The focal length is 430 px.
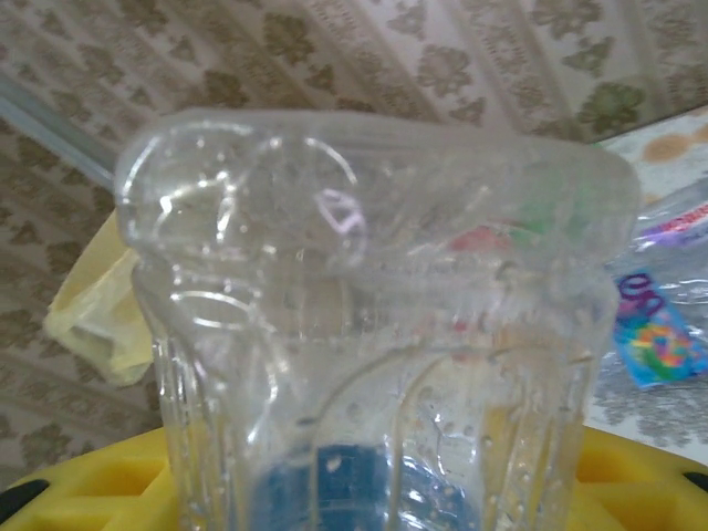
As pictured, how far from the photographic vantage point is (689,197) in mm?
364

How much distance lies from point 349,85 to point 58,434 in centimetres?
72.0

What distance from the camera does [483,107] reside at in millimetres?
537

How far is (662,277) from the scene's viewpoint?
326mm

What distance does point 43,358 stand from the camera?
710 millimetres

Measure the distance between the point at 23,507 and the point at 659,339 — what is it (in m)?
0.357

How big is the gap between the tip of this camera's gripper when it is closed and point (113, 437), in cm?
84.4

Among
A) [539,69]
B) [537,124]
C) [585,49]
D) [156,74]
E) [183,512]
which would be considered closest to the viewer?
[183,512]

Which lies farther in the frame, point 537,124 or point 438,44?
point 537,124

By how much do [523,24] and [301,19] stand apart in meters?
0.248

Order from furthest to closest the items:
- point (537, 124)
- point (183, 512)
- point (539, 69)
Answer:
point (537, 124), point (539, 69), point (183, 512)

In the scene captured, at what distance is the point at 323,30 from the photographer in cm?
50.7

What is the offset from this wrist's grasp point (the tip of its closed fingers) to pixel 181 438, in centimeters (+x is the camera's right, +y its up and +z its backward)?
(-3.2, 0.5, 1.8)

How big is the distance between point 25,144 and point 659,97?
3.131 feet

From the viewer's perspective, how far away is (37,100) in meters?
0.736

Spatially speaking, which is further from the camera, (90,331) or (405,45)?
(405,45)

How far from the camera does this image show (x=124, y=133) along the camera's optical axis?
75.4cm

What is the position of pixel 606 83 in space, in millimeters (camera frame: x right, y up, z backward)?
(276, 201, -472)

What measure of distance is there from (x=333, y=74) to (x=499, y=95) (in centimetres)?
20.9

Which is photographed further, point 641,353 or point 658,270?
point 658,270

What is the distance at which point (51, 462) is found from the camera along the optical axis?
0.692 metres

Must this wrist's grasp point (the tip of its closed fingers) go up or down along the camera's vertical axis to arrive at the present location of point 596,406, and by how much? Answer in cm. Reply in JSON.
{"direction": "down", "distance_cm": 8.0}

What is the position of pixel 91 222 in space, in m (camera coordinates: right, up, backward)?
(-0.498, 0.079, -0.801)

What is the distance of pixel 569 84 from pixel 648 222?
0.209m

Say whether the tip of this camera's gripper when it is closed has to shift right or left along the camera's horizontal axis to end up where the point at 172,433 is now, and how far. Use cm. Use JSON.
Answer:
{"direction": "left", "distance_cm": 3.5}

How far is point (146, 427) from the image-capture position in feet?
2.649

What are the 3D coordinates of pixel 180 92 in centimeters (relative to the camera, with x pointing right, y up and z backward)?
(-26.5, 26.0, -64.5)
